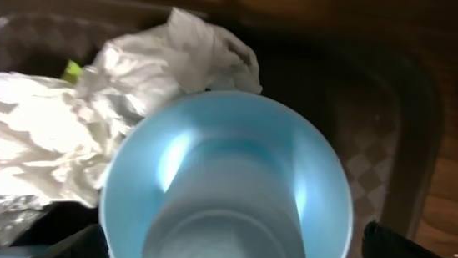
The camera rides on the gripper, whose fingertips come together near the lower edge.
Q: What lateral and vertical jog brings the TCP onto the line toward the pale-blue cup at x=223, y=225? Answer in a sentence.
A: Correction is 1 mm to the left and 14 mm up.
